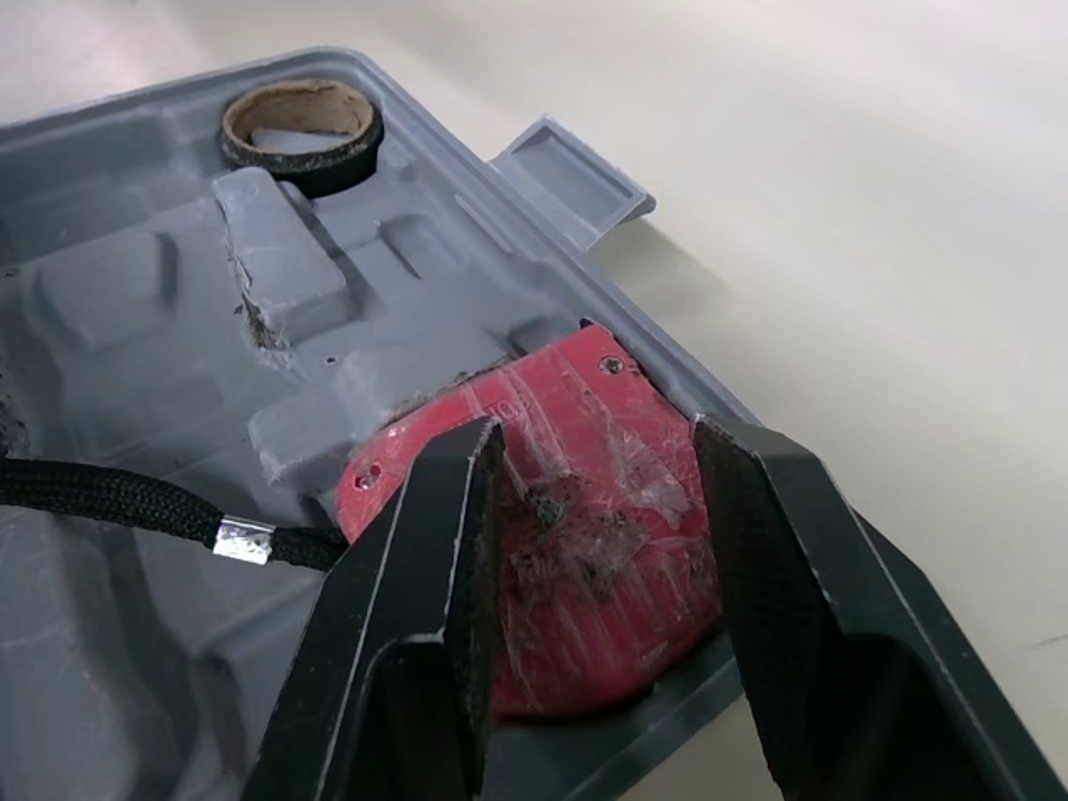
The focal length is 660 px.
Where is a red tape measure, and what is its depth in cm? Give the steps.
Pixel: (583, 553)
Edge pixels: (444, 391), (671, 663)
Size in the image = sqrt((671 - 444)^2 + (663 - 391)^2) = 354 px
Real size ≈ 5.4 cm
Depth = focal length * real size / size in the image = 660 * 5.4 / 354 = 10.1 cm
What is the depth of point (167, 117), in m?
0.16
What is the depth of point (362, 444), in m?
0.11
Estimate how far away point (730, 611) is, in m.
0.09
